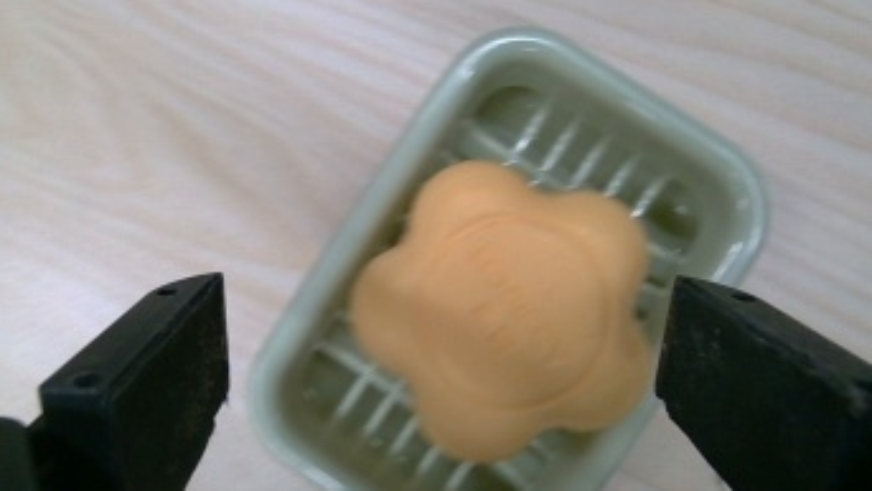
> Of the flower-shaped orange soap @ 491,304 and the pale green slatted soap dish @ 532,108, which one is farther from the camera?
That would be the pale green slatted soap dish.
